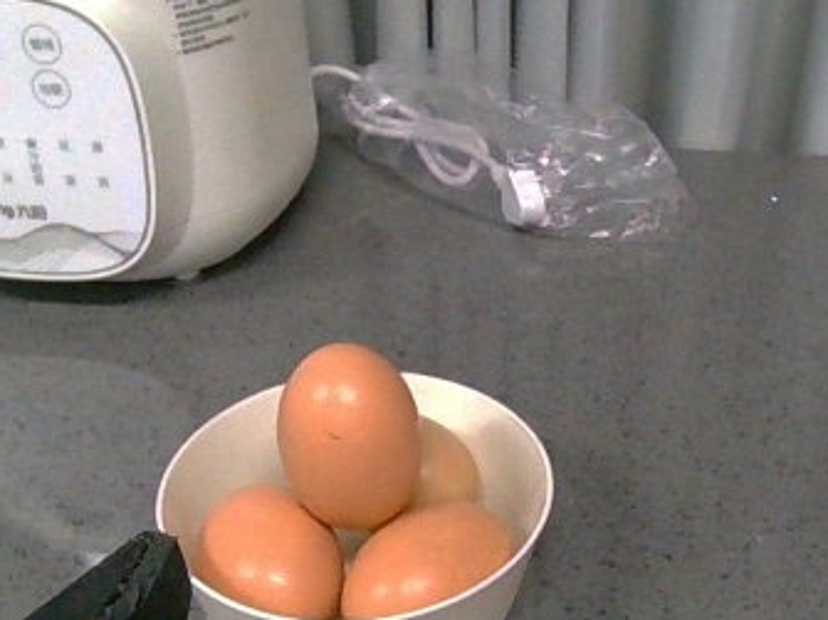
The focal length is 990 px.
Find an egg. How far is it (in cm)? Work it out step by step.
Position in the image: (347, 406)
Edges: (348, 344), (348, 527)
Apparent size = 527 - 344 = 183 px
True size ≈ 5.4 cm
Depth = focal length · true size / apparent size = 990 · 5.4 / 183 = 29.2 cm
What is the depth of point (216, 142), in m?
0.47
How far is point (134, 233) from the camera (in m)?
0.46
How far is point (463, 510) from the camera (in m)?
0.30
